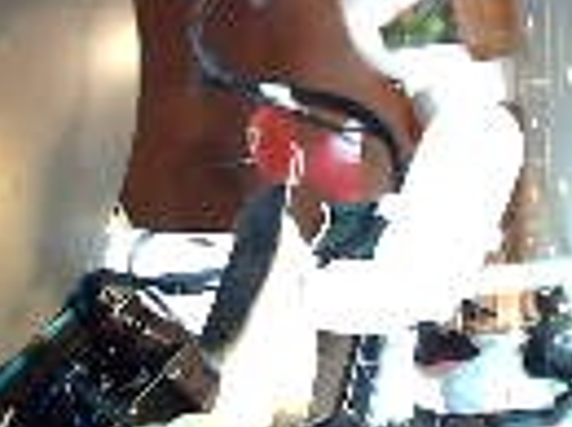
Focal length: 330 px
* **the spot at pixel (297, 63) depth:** 277.3 cm
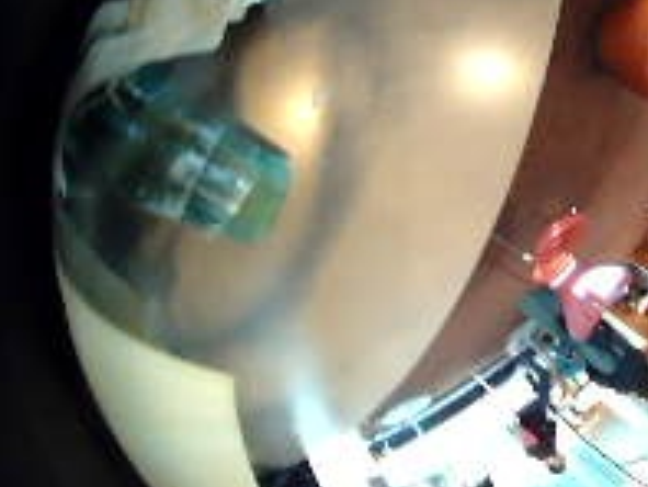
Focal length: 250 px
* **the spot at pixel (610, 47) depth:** 36.5 cm
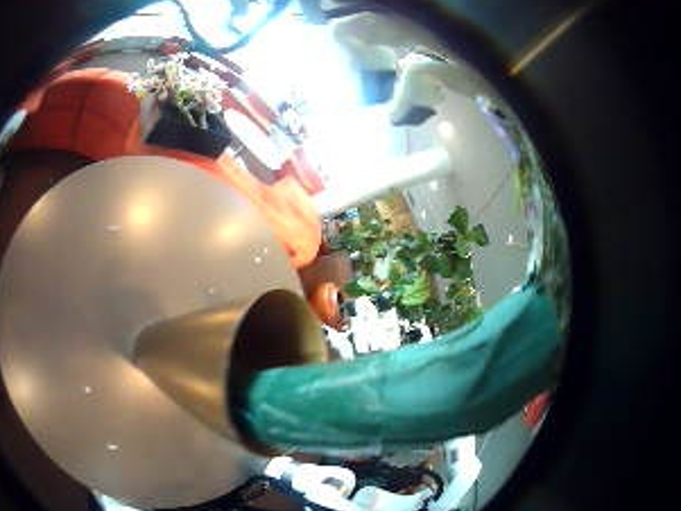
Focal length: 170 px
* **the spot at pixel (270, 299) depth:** 11.1 cm
